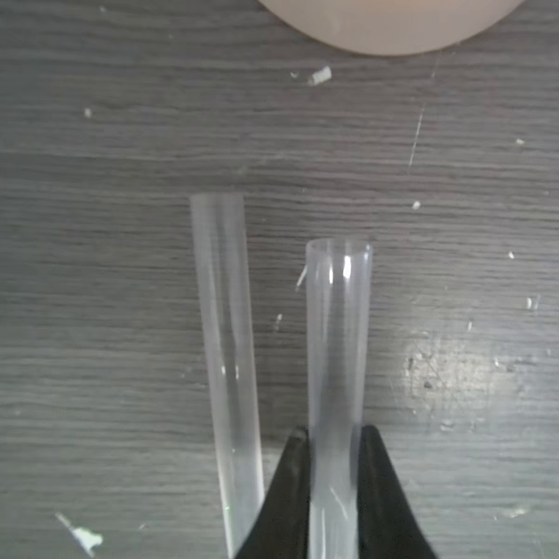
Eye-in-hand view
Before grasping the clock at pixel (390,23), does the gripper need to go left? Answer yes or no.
no
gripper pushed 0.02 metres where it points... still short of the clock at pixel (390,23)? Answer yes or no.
yes
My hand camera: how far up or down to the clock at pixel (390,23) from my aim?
Just 0.107 metres up.
